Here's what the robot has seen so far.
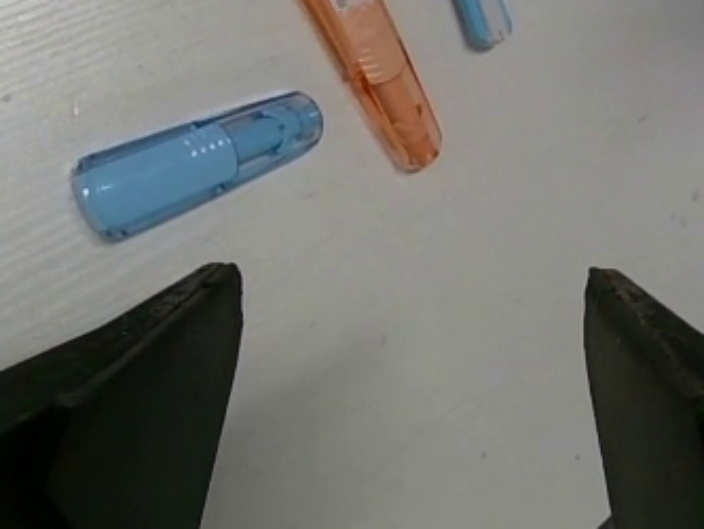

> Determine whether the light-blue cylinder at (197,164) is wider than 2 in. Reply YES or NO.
NO
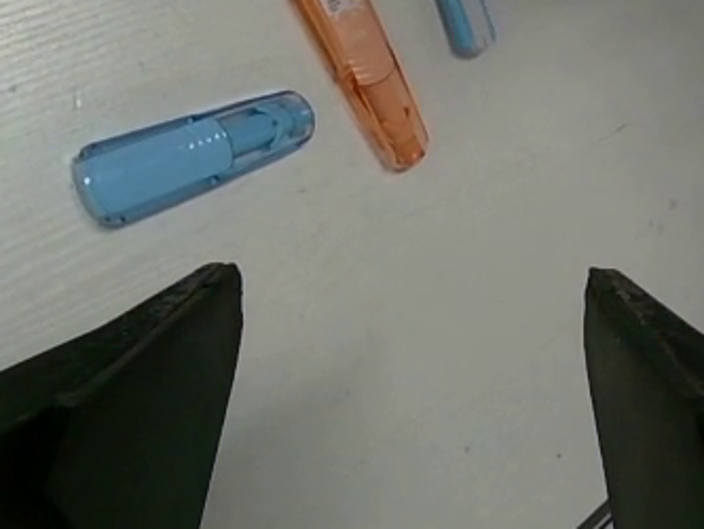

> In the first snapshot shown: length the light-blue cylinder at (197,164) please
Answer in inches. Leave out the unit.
3.4
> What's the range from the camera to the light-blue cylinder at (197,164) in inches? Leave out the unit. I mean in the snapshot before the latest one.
10.4
